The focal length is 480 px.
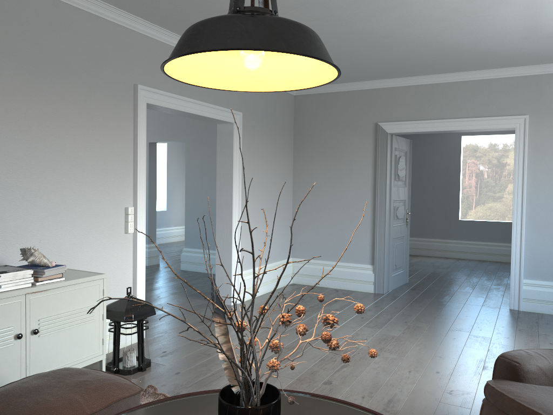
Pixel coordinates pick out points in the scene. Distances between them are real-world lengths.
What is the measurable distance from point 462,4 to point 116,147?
2904mm

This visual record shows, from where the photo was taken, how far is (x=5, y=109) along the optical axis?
10.1 feet

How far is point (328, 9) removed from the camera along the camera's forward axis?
374cm

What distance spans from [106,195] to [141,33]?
1433mm

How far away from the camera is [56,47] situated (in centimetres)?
339

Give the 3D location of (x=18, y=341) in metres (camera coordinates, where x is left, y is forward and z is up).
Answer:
(1.43, 2.65, -0.76)

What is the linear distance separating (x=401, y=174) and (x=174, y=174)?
6.57m

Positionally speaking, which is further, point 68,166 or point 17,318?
point 68,166

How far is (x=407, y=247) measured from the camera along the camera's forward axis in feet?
22.7

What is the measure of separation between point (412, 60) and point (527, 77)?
53.9 inches

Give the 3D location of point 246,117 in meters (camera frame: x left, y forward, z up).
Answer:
(0.35, 5.65, 1.02)

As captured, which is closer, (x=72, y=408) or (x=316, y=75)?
(x=316, y=75)

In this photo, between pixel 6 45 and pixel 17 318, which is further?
pixel 6 45

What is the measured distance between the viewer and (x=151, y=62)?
13.9 feet

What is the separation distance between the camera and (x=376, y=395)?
313cm

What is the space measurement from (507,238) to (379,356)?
21.0 ft

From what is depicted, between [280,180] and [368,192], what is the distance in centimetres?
118

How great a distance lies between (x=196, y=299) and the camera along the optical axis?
226 inches

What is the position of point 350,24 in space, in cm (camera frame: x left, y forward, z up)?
(-63, 406, 152)

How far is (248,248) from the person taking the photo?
5.78 metres

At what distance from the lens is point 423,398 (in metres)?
3.10

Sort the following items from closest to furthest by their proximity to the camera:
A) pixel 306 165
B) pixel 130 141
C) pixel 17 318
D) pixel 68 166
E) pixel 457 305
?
pixel 17 318 → pixel 68 166 → pixel 130 141 → pixel 457 305 → pixel 306 165

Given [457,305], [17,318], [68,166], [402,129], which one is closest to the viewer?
[17,318]
